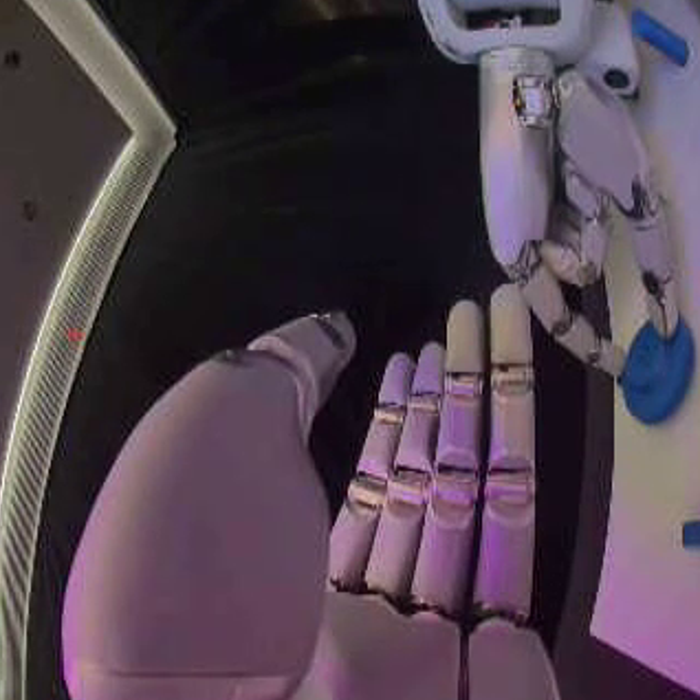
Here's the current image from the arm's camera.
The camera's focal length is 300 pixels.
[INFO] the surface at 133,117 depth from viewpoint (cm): 115.9
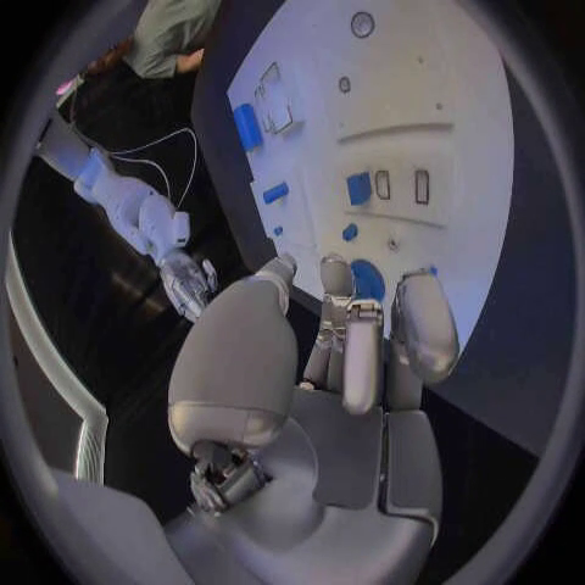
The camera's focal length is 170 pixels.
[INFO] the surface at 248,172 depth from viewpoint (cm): 30.6
